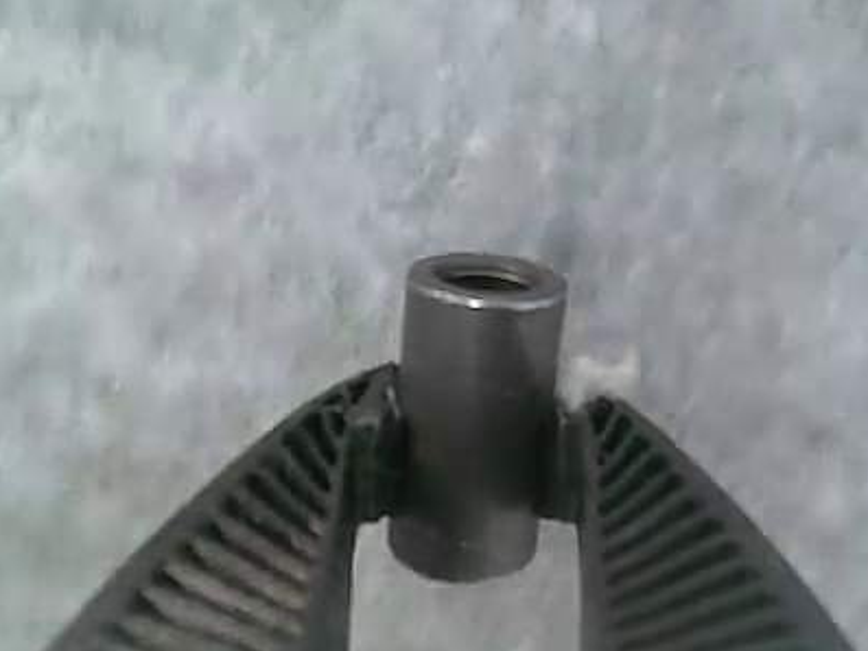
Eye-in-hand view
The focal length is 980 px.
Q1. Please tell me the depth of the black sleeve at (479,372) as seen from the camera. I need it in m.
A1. About 0.116 m

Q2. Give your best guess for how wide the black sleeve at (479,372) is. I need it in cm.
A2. About 1.9 cm

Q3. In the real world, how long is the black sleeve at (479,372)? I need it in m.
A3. About 0.041 m

